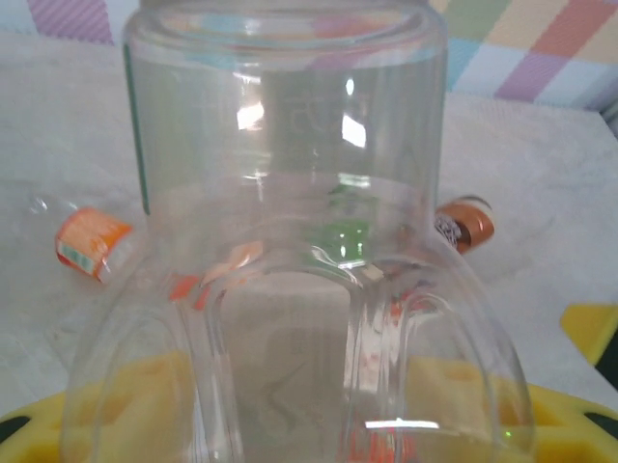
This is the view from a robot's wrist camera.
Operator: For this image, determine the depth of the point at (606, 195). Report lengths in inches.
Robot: Roughly 23 inches.
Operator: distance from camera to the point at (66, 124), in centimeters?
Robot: The point at (66, 124) sits about 41 centimeters away.
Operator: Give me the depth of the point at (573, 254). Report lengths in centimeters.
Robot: It's 50 centimeters away.
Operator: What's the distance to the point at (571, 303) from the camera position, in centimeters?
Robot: 46 centimeters or so.
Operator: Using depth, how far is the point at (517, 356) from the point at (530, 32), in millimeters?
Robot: I get 478 millimeters.
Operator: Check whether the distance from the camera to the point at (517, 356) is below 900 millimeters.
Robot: Yep
